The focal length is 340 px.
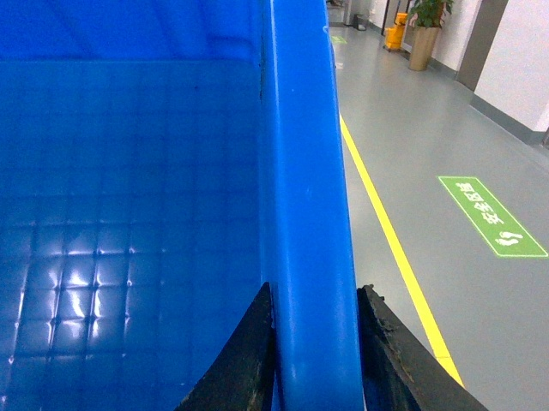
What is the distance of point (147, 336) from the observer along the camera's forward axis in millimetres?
211

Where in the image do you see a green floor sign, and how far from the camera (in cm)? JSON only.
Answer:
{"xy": [491, 217], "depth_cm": 192.8}

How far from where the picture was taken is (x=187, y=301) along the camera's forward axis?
0.714 ft

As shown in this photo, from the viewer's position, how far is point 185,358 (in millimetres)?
209

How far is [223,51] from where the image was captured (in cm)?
25.5

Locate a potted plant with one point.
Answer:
(425, 29)

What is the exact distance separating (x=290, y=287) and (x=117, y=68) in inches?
10.01

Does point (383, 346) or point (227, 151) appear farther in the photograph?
point (227, 151)

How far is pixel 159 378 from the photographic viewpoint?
0.672ft

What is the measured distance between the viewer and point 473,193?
2114mm

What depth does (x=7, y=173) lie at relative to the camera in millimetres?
238

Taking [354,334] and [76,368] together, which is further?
[76,368]

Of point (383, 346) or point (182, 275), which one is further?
point (182, 275)

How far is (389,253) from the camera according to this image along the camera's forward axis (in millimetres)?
1700

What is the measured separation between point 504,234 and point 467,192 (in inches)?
15.52

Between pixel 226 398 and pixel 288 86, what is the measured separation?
0.070 metres

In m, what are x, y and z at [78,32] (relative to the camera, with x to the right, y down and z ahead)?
(-0.145, -0.128, 0.244)

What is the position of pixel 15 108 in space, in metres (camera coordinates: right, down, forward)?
(-0.192, -0.075, 0.247)

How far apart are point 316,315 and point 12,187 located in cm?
25.7
